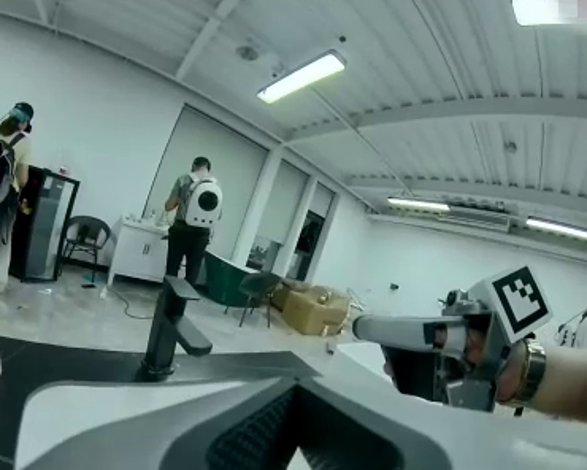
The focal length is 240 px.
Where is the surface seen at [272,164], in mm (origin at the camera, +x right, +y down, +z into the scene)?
(-353, -1175, 3916)

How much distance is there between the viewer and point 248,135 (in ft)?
11.969

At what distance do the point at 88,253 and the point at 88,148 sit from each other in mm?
1280

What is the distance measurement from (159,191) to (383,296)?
454.3 cm

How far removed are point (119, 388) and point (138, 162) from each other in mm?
3219

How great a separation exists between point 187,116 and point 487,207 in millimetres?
4963

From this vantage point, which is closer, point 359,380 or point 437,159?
point 359,380

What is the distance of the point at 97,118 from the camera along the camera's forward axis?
2.328 m

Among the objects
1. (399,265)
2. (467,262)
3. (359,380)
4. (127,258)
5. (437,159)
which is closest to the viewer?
(359,380)

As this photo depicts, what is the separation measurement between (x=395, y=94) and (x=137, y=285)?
11.949ft

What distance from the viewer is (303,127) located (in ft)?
11.478

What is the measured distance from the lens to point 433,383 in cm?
20.6

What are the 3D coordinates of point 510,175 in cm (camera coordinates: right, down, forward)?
(278.5, -83.7, 246.0)

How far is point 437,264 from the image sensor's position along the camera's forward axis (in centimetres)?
421.7

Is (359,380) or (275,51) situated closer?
(359,380)

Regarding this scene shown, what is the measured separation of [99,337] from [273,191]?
131.78 inches

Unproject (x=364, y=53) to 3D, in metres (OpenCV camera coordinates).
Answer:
(0.606, -1.603, 1.814)

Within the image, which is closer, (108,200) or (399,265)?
(108,200)

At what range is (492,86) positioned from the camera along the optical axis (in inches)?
59.61

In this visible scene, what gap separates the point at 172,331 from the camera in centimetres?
34.3

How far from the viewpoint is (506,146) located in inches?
81.14

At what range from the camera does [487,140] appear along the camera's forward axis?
84.15 inches

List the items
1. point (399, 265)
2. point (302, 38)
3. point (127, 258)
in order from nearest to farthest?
point (302, 38)
point (127, 258)
point (399, 265)
